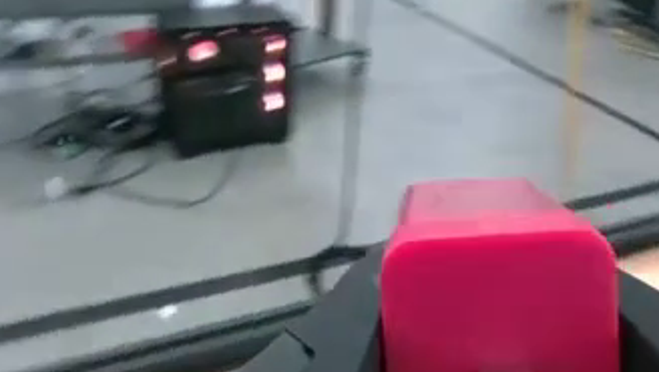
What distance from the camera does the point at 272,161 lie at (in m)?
2.456

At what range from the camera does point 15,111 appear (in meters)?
2.747

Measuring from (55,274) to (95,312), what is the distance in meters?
0.212

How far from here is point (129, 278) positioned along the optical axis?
6.024 feet

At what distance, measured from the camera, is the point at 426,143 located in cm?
262.2

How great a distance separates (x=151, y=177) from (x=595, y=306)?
2334 millimetres

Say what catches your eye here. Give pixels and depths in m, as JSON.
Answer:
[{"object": "red block", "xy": [499, 334], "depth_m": 0.078}]

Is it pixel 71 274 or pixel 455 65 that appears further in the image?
pixel 455 65

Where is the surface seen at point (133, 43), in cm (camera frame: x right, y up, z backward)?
(-78.2, 58.0, -274.2)

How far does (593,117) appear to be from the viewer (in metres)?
2.959

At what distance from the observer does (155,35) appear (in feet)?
7.830

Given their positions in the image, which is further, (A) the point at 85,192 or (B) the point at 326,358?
(A) the point at 85,192

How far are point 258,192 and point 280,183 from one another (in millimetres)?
88

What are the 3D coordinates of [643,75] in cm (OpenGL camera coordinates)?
(181.5, 63.8, -353.8)

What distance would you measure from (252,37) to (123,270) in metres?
0.961

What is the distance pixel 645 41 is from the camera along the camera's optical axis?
4108 millimetres

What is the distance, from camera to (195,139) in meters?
2.468

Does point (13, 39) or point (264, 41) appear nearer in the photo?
point (264, 41)
